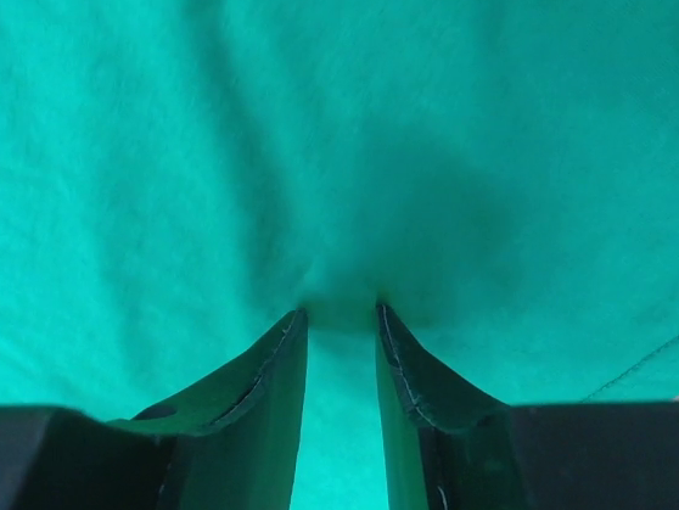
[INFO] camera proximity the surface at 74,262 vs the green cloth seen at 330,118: the green cloth seen at 330,118
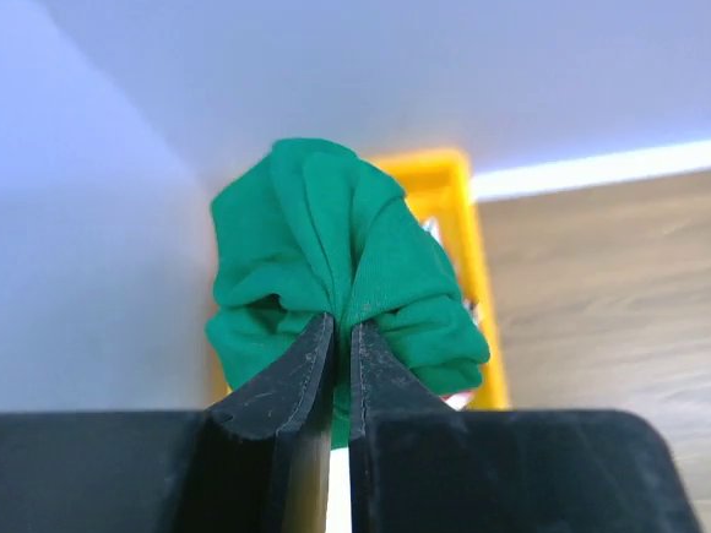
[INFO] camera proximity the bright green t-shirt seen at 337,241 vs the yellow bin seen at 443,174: the bright green t-shirt
